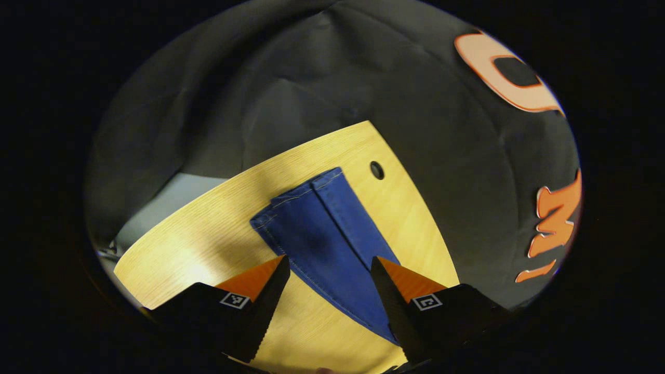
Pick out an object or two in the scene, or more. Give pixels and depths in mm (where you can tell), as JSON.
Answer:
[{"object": "light wooden table", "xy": [208, 228], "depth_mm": 164}, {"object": "cuffs", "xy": [304, 195]}, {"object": "tabletop", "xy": [377, 170]}, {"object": "pale floor strip", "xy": [160, 205]}]

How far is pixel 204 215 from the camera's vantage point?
166 mm

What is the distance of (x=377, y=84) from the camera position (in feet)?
1.281

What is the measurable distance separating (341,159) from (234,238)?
10.88 inches

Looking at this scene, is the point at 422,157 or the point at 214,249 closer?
the point at 214,249

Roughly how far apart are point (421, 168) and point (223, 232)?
1.916ft

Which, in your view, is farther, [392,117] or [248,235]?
[392,117]

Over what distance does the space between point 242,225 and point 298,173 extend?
5.36 inches

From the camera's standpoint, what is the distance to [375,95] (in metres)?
0.426

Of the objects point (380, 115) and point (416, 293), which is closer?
point (416, 293)

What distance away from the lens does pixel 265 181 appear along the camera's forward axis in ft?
0.782

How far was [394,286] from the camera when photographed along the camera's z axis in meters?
0.089

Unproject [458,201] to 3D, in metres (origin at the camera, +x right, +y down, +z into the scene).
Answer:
(0.451, 0.047, 0.467)

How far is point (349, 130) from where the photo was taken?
42.1cm

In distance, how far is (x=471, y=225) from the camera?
45.9cm

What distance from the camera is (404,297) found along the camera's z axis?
0.072 m

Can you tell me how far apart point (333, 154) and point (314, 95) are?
1.097ft

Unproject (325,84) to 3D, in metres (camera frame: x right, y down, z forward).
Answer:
(-0.021, -0.399, 0.448)
